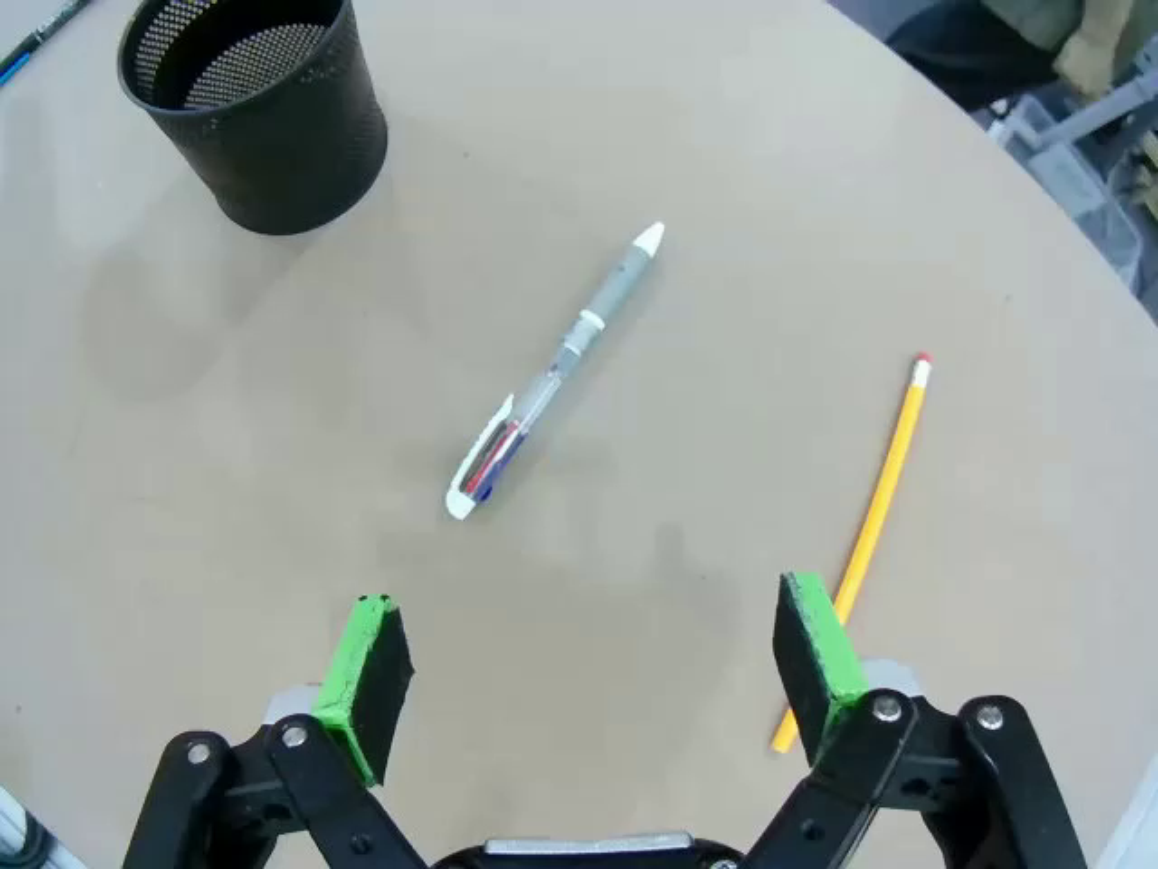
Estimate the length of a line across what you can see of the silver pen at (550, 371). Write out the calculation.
Actual span ≈ 13.9 cm
Edges: (451, 512), (653, 225)
Apparent span = √((653 - 451)² + (512 - 225)²) = 351 px
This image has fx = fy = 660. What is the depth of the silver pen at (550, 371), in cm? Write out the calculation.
Depth = focal length × actual span / apparent span = 660 × 13.9 / 351 = 26.1 cm
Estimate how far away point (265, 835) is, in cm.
8.6
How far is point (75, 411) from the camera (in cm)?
22.3
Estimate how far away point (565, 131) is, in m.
0.264
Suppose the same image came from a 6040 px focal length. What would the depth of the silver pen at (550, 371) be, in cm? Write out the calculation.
Depth = focal length × actual span / apparent span = 6040 × 13.9 / 351 = 239.2 cm
